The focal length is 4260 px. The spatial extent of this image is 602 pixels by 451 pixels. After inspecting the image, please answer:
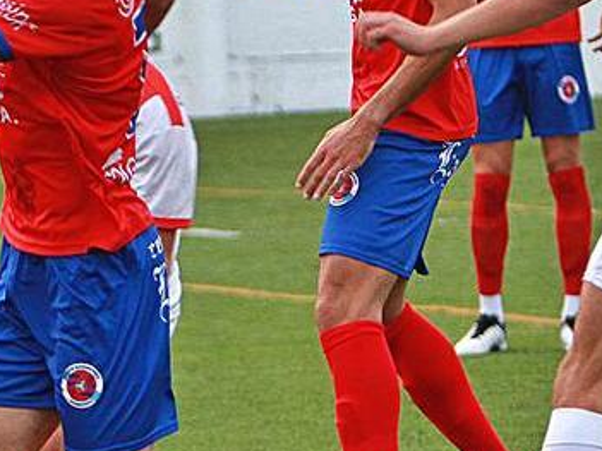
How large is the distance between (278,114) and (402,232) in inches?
1149

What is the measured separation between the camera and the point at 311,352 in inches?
737

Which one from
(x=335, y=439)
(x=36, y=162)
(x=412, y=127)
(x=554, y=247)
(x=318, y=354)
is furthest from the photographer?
(x=554, y=247)

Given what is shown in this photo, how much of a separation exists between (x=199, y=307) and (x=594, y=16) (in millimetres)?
18187

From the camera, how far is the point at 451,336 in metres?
19.1

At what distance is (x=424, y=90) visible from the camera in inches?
443

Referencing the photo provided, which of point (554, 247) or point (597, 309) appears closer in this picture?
point (597, 309)

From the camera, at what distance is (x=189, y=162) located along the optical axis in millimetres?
12549

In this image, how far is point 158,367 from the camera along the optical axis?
9.79 metres

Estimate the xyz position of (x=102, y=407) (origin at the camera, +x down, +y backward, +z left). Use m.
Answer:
(0.41, -9.58, 0.45)

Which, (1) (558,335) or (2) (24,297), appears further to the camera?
(1) (558,335)

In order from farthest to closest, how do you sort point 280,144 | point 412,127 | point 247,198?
point 280,144 → point 247,198 → point 412,127

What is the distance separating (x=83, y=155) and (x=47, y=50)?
1.63ft

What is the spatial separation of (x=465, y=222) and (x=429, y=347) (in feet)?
45.8

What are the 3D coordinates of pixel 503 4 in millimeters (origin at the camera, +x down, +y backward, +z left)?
(-492, -9500, -450)

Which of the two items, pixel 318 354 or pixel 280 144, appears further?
pixel 280 144

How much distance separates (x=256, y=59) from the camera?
134ft

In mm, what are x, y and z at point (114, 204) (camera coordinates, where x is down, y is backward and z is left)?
(-47, -9782, 429)

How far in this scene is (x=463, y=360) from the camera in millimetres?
17799

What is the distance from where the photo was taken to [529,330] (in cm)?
1918

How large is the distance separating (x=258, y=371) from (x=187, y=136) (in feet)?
17.8

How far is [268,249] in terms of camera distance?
24.8 meters

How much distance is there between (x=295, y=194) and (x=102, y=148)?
1992 cm
